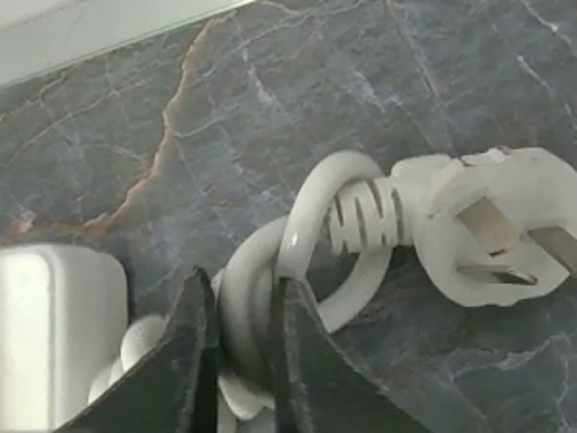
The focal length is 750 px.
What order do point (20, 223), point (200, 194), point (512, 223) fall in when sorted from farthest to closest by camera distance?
1. point (20, 223)
2. point (200, 194)
3. point (512, 223)

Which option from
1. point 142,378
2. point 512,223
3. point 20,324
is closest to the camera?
point 142,378

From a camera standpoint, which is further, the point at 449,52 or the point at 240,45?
the point at 240,45

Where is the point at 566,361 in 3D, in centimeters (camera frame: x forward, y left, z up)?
(15.2, -5.6, -2.9)

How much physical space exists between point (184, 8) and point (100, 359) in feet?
0.315

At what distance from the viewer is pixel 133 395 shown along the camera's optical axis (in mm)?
89

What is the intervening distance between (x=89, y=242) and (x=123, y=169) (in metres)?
0.022

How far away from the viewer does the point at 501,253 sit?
14.4cm

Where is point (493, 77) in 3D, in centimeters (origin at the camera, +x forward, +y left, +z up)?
(16.7, -4.5, 3.1)

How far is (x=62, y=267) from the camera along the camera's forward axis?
0.168 m

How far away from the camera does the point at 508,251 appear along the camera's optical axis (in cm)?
14.4

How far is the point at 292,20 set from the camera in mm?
188

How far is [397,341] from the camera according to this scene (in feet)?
0.544

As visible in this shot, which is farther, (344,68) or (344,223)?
(344,68)

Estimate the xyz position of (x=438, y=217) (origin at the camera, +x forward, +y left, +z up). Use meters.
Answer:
(0.142, -0.028, 0.000)

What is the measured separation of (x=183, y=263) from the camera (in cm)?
18.9

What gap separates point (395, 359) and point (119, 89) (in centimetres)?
10.5

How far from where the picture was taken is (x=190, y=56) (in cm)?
19.8

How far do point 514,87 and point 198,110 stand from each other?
0.079m

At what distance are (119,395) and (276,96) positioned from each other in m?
0.111

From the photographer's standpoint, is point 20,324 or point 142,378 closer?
point 142,378

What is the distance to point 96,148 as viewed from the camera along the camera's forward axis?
0.205m
